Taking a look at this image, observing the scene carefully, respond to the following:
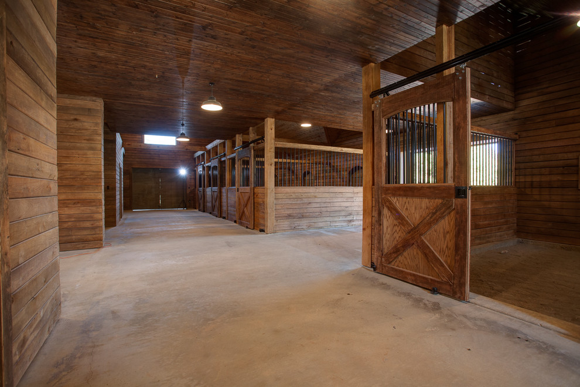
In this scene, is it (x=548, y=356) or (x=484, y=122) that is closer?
(x=548, y=356)

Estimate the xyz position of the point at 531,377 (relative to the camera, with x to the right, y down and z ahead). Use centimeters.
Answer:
(131, 100, 146)

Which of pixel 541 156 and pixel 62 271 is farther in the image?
pixel 541 156

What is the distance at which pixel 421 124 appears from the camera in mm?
3395

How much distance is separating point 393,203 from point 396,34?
2.01 meters

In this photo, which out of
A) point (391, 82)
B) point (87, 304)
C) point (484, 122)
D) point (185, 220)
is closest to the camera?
point (87, 304)

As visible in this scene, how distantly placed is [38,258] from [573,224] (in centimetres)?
773

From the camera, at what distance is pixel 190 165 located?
46.8 feet

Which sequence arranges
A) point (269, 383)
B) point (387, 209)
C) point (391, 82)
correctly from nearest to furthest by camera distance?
point (269, 383)
point (387, 209)
point (391, 82)

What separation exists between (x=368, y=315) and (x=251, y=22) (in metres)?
3.19

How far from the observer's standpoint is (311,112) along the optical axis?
6.52 metres

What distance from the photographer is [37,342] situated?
5.49 ft

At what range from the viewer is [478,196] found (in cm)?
485

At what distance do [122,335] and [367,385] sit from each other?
1671mm

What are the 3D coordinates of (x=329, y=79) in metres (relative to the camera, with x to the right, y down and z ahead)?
(0.67, -1.94, 4.56)

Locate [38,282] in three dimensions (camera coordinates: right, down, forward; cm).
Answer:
(-162, 58, 173)

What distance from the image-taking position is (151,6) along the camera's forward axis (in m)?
2.66

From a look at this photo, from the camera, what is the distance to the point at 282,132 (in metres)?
11.5

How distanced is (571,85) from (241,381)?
736 cm

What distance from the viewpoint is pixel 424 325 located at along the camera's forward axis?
2039 mm

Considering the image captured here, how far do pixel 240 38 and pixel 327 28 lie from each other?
41.9 inches

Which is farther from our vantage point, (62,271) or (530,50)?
(530,50)

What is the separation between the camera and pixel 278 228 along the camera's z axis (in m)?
6.50
